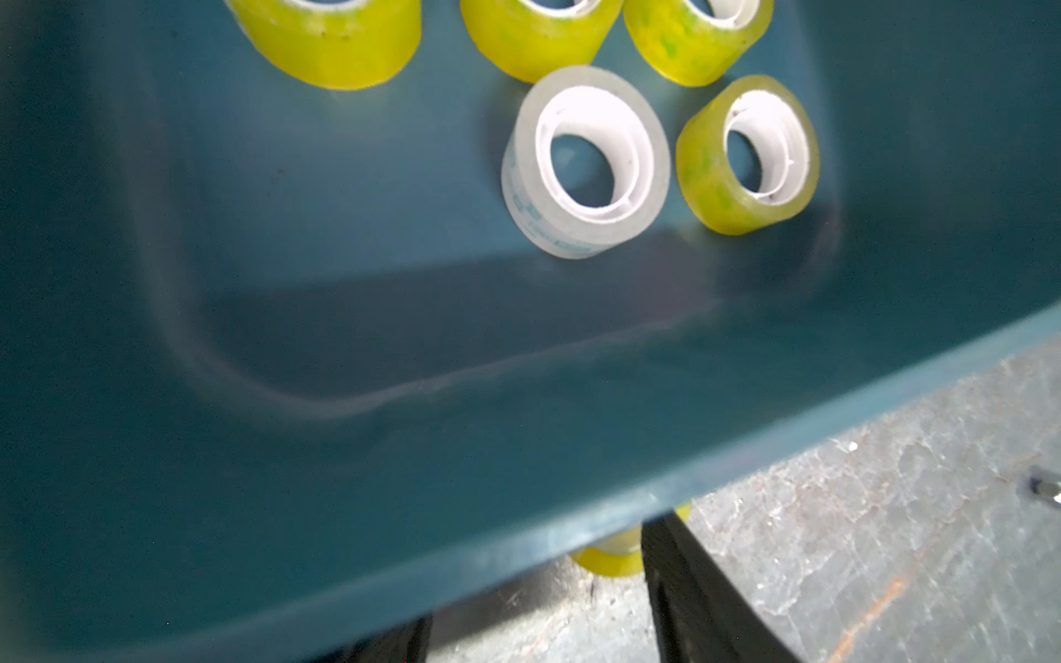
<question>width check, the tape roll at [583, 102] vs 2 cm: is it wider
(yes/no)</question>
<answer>yes</answer>
